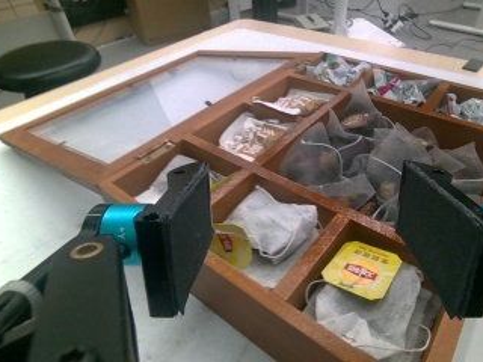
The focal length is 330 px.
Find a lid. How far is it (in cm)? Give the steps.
Pixel: (91, 139)
Edge pixels: (46, 161), (295, 52)
Size in the image = sqrt((295 - 46)^2 + (161 - 52)^2) = 272 px
Actual size: about 25.7 cm
Depth = focal length * actual size / size in the image = 330 * 25.7 / 272 = 31.2 cm
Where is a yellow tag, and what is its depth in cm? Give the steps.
Pixel: (361, 269)
Edge pixels: (334, 257), (392, 281)
Size in the image = sqrt((392 - 334)^2 + (281 - 257)^2) = 63 px
Actual size: about 2.7 cm
Depth = focal length * actual size / size in the image = 330 * 2.7 / 63 = 14.1 cm
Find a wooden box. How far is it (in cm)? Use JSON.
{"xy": [261, 309], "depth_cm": 13.6}
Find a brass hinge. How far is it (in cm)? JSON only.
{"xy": [166, 147], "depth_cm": 21.8}
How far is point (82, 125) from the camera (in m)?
0.338
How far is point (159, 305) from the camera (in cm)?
7.6
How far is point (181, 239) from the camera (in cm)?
8.0
